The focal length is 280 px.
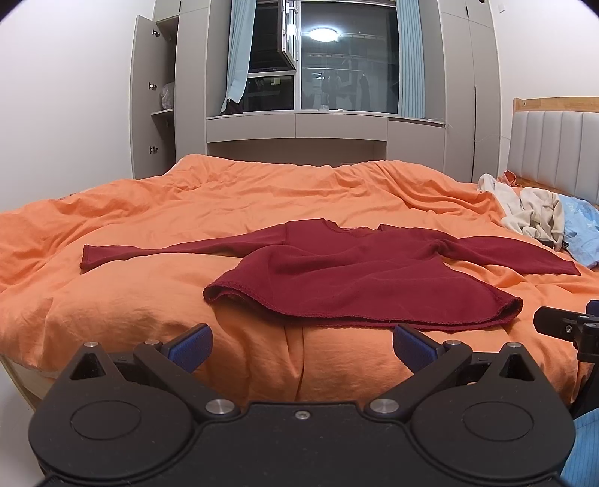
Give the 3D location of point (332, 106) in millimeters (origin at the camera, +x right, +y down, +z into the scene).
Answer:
(298, -1553, 2579)

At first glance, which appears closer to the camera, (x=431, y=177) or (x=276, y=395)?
(x=276, y=395)

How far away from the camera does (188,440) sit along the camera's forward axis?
0.153 ft

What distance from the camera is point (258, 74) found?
7.450 feet

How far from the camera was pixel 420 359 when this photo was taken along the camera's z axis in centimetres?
10.7

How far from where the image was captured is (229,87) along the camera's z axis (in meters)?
2.085

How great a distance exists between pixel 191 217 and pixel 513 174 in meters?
1.742

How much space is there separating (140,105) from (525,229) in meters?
2.542

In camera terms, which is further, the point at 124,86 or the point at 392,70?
the point at 392,70

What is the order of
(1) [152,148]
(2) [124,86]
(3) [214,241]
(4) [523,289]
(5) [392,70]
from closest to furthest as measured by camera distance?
(4) [523,289], (3) [214,241], (2) [124,86], (1) [152,148], (5) [392,70]

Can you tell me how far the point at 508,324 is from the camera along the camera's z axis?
26.8cm

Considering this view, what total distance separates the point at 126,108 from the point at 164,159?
2.270 feet

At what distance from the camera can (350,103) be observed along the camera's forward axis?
2.561 meters

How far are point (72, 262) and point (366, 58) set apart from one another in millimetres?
3071

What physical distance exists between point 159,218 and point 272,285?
2.205 ft

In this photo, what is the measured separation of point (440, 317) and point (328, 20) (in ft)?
10.424

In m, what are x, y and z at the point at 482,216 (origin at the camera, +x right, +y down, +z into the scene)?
(0.675, -0.156, 0.899)

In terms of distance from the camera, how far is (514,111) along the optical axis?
1.236m

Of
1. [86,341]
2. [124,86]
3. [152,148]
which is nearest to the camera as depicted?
[86,341]

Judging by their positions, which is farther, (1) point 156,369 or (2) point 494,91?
(2) point 494,91

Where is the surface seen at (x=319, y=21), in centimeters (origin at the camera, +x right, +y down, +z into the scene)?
(16.7, -248.5, 216.1)

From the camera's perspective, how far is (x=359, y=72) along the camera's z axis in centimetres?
242.4

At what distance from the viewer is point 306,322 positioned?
0.279m
